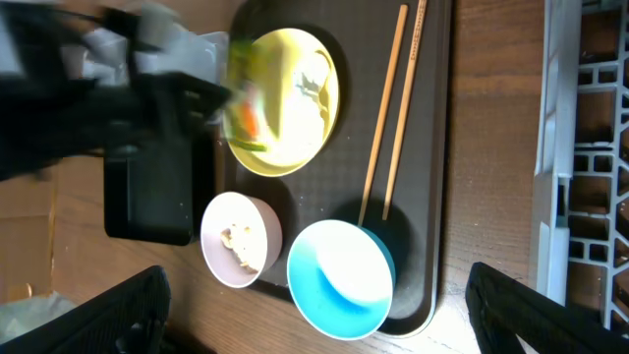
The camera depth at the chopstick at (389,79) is 33.4 centimetres.
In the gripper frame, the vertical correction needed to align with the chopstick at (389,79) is 2.4 centimetres up.
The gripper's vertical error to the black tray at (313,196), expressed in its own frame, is 11.3 centimetres down.
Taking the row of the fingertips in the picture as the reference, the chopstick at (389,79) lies above it.
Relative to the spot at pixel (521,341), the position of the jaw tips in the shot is higher.
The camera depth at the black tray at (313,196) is 38.9 centimetres.
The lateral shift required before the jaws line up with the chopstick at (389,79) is 8.0 centimetres right.
